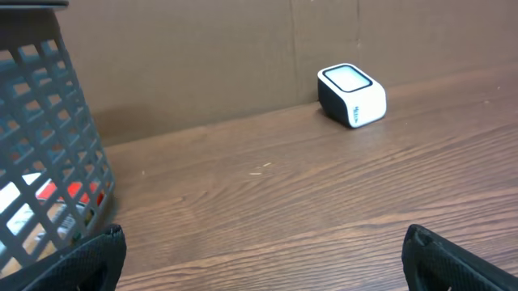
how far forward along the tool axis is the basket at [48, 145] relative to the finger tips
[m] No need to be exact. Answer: About 0.16 m.
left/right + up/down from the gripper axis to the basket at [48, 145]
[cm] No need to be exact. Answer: Left 21 cm and down 4 cm.
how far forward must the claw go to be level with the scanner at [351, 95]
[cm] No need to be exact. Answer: About 40 cm.
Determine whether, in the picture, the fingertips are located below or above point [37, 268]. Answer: Above.
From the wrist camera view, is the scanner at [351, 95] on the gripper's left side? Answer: Nope.
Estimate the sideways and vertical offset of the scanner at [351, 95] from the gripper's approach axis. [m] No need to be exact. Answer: Right 0.17 m and down 0.05 m.
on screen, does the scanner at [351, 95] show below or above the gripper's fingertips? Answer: Above.
